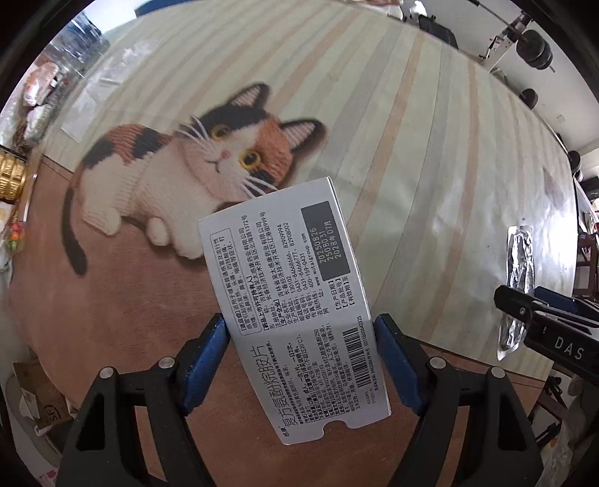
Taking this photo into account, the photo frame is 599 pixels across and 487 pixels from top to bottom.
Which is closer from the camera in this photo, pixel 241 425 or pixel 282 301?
pixel 282 301

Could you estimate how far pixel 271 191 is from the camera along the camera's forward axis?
164mm

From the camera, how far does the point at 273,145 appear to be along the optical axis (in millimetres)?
167

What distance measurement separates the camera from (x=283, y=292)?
0.368ft

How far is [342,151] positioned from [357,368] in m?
0.152

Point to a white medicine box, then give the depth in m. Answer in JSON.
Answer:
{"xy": [292, 300], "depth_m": 0.112}

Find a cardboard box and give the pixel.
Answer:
[41, 397]

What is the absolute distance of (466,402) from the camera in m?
0.056

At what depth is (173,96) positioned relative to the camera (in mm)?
171

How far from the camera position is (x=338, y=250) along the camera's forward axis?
113 millimetres

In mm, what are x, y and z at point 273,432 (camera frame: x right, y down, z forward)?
(-23, 152, 153)

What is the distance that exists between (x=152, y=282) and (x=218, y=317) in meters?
0.092

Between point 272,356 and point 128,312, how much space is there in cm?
14.4

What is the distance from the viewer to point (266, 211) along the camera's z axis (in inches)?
4.44

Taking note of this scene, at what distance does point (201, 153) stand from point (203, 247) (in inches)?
4.02

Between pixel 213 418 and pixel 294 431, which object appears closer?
pixel 294 431

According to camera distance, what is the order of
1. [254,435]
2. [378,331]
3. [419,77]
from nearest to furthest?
[378,331], [254,435], [419,77]

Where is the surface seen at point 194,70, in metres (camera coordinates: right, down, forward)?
(-0.116, -0.202, 0.173)

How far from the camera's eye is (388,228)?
0.163 metres
